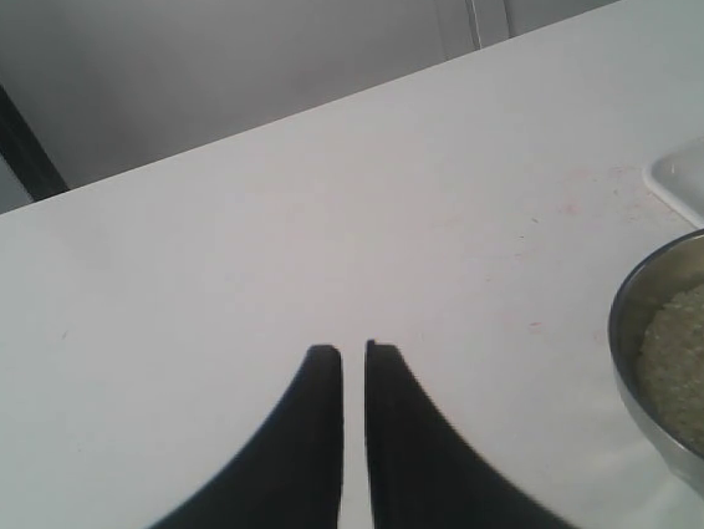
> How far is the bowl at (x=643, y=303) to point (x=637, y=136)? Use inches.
8.6 inches
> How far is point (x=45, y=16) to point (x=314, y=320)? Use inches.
25.0 inches
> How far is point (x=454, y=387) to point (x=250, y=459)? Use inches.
13.1 inches
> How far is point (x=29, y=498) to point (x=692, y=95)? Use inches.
23.6 inches
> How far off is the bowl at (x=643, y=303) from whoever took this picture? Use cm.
34.6 centimeters
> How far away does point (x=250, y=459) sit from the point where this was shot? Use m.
0.077 meters
